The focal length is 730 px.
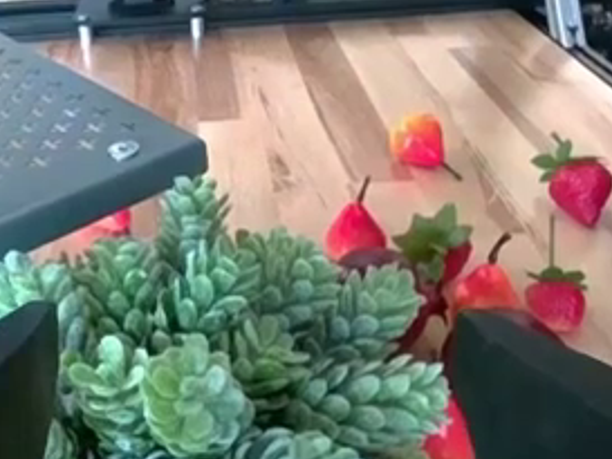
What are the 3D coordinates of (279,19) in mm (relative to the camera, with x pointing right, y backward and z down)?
(-29, -748, -216)

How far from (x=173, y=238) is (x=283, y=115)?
0.395 metres

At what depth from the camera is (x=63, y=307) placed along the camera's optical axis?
5.97 inches

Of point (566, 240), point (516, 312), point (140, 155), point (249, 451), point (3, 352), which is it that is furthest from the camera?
point (566, 240)

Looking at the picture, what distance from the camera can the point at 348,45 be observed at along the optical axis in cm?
69.5

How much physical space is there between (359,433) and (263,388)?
2.2 cm

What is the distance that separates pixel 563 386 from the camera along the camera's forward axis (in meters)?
0.085

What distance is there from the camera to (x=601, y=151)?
1.721ft

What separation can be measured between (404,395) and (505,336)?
0.060m

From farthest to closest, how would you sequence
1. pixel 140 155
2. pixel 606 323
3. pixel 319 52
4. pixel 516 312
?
1. pixel 319 52
2. pixel 606 323
3. pixel 516 312
4. pixel 140 155

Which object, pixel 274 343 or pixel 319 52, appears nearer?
pixel 274 343

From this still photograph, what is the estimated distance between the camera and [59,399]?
0.148 m

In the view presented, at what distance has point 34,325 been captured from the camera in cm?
9.1

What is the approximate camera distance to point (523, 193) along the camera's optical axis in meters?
0.474

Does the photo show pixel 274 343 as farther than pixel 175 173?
No

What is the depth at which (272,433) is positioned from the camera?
14.3cm

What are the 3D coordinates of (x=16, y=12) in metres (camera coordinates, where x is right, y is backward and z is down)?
(-0.311, -0.745, -0.235)

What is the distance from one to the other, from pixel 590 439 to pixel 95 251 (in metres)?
0.122

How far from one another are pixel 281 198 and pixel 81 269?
29.5 cm

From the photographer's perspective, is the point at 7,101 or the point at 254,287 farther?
the point at 7,101

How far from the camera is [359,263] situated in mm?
337

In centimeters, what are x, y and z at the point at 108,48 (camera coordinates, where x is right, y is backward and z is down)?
(-19.2, -68.8, -17.7)

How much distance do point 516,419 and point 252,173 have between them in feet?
1.329
